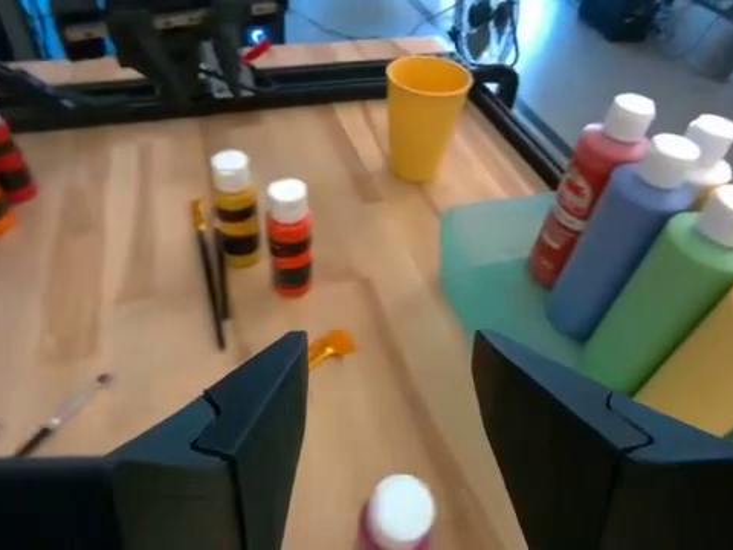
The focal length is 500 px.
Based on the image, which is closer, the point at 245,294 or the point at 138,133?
the point at 245,294

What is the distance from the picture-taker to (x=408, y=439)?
326 millimetres

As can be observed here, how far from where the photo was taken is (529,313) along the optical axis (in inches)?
16.14

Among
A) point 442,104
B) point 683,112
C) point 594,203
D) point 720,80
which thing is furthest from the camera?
point 720,80

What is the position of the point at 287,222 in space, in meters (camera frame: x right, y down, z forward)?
(-0.056, -0.037, 0.349)

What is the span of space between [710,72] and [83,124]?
127.74 inches

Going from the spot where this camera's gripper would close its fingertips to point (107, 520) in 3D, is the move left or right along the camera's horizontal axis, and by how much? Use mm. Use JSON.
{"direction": "left", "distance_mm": 25}

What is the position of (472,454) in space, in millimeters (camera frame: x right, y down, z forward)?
(69, 116, 322)

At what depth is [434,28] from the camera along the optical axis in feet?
9.124

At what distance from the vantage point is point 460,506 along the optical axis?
0.300 m

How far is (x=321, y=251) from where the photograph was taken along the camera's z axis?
44.1 centimetres

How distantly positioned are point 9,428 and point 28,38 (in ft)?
4.929

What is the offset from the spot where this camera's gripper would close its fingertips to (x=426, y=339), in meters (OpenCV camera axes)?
(0.039, 0.032, 0.273)

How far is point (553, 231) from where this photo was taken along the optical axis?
0.397m

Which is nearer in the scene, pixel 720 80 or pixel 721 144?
pixel 721 144

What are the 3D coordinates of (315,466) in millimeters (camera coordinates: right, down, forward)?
(-32, 120, 309)

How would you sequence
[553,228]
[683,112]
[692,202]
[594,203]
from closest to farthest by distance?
[692,202] → [594,203] → [553,228] → [683,112]

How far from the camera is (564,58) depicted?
2724 millimetres

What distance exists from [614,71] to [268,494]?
3125 mm

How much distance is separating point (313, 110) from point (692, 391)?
0.489m

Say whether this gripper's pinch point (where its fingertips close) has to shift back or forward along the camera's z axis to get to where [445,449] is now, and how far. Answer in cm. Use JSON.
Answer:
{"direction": "forward", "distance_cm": 21.4}

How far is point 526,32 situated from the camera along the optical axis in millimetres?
2954

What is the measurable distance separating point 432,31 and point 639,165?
2759mm

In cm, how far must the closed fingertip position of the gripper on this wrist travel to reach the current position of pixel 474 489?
23.6

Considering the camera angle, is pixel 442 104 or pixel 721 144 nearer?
pixel 721 144

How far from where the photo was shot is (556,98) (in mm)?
2394

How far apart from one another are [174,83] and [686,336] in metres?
0.405
